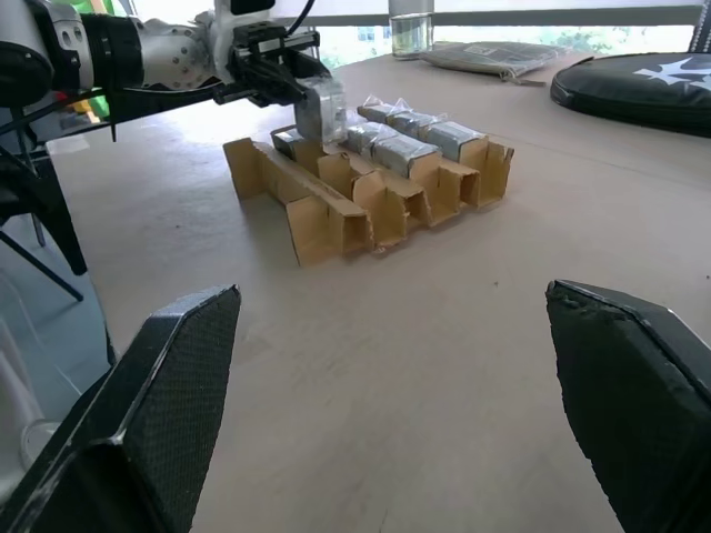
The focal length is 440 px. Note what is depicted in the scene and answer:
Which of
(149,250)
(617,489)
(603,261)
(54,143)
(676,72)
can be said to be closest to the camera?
(617,489)

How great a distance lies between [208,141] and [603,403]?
0.56 meters

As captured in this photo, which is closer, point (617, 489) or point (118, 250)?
point (617, 489)

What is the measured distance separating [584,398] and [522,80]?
606 millimetres

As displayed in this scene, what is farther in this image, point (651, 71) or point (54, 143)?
point (54, 143)

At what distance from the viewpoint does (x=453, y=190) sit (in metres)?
0.31

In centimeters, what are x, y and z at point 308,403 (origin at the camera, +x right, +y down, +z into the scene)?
(-1.9, 6.3, 20.0)

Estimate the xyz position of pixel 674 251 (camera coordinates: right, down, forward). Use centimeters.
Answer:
(19.3, -0.8, 25.8)

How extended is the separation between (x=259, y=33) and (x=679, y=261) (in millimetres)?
338

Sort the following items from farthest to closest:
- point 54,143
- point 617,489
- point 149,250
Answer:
point 54,143 → point 149,250 → point 617,489

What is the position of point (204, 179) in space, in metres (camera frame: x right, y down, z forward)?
(-0.150, -0.089, 0.454)

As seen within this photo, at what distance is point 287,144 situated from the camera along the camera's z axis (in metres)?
0.36

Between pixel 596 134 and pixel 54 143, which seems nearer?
pixel 596 134

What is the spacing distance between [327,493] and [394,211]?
18.7 centimetres

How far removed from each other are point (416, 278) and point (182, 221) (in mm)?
219

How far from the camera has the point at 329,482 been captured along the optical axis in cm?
16.7

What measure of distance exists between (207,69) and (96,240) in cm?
18.6

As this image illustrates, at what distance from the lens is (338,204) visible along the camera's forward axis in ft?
0.95

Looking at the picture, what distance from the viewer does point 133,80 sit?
1.264 ft

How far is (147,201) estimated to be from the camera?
1.395 feet

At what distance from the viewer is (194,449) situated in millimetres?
74

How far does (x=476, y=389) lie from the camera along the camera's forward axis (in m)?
0.19

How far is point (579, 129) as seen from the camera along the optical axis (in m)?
0.44
